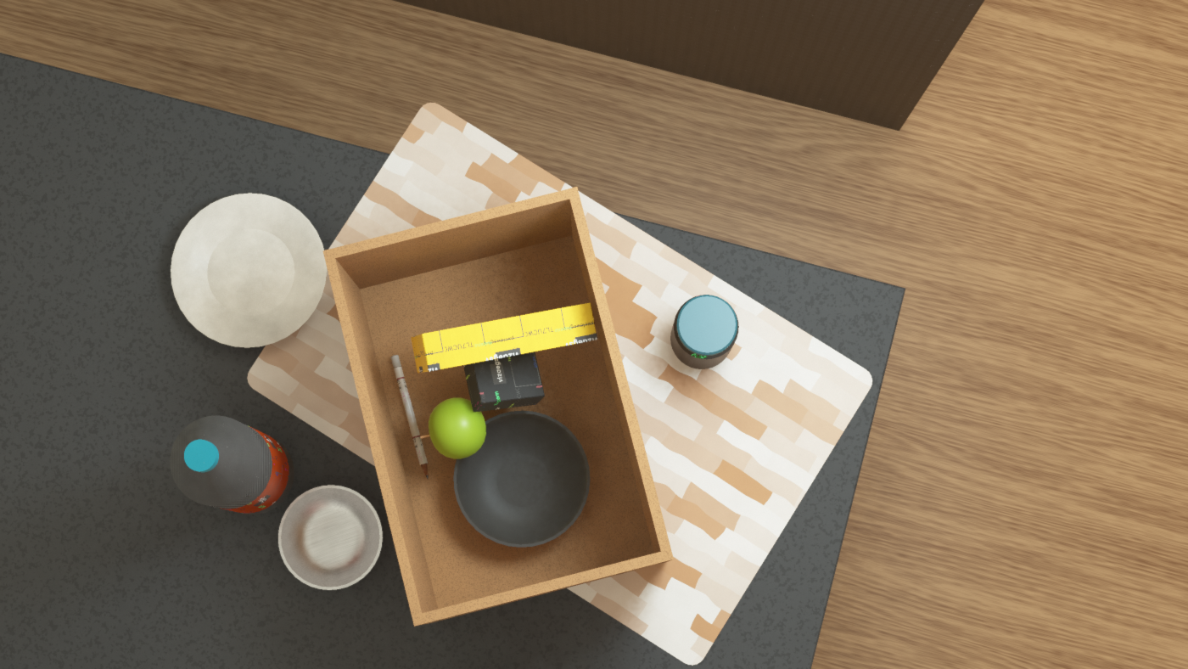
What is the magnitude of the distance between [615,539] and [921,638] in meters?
0.836

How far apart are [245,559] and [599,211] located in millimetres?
537

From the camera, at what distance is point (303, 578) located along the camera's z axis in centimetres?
224.8

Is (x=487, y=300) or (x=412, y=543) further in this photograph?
(x=487, y=300)

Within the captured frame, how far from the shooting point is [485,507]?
2270 millimetres

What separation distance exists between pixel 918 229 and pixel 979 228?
0.287 ft

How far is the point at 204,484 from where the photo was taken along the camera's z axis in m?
2.019

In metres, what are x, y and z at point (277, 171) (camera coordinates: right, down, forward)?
(-0.348, -0.179, 2.328)

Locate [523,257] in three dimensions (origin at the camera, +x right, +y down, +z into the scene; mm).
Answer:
(-77, -84, 2313)

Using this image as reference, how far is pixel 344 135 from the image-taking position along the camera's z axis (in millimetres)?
3048

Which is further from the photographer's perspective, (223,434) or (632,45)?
(632,45)

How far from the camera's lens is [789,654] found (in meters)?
2.264

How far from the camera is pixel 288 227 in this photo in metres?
2.309

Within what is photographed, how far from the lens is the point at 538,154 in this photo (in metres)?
3.044

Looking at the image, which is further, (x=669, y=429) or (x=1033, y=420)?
(x=1033, y=420)

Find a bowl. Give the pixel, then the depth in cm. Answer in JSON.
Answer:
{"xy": [330, 537], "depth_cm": 227.6}

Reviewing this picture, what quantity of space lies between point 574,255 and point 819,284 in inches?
10.59

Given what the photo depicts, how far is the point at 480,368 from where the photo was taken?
2.184 m
